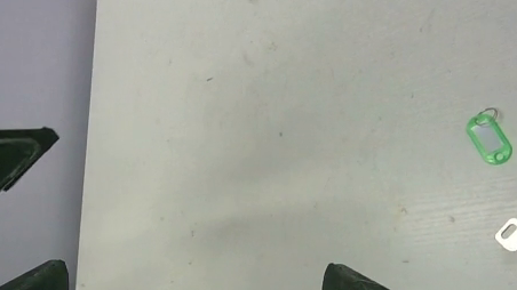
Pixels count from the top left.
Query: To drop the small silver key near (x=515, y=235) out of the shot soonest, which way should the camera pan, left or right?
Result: left
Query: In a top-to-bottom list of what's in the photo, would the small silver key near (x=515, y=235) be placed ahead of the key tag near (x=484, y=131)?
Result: no
